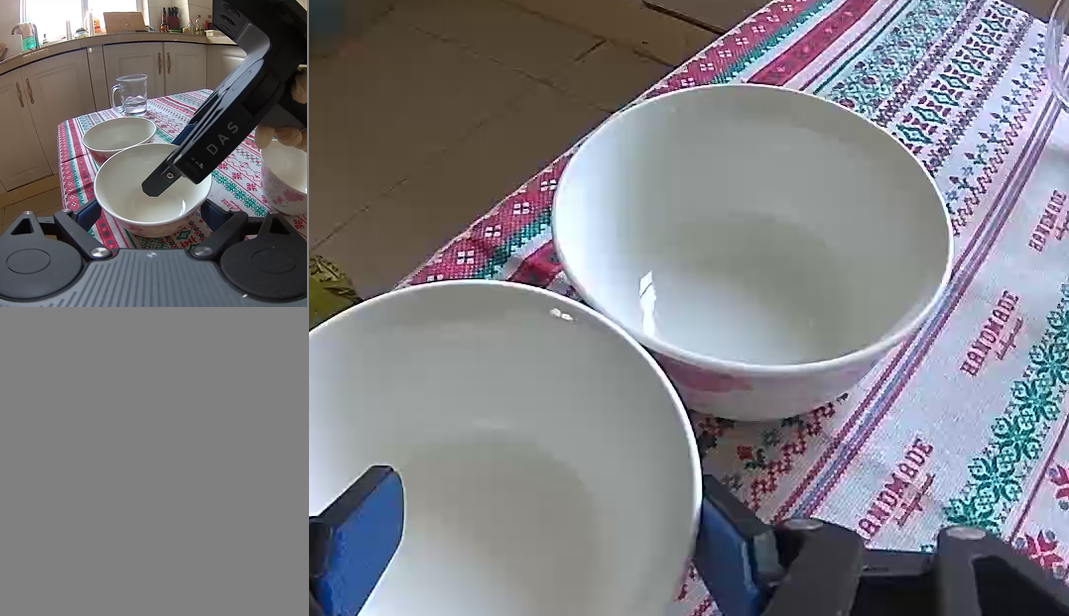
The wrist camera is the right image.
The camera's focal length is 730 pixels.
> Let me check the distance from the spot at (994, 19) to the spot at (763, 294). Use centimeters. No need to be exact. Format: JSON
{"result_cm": 25}
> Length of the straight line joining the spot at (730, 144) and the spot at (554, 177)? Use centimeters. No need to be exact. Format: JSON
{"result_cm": 8}
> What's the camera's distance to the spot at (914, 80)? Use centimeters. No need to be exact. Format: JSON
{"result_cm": 32}
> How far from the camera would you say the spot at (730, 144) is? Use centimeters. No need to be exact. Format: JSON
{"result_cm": 23}
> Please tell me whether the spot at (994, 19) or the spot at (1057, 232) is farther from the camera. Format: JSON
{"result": "spot at (994, 19)"}
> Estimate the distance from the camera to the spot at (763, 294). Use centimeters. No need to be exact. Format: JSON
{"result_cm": 24}
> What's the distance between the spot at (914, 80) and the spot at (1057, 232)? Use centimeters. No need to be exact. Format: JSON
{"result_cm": 10}
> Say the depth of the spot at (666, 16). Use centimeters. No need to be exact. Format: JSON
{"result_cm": 118}
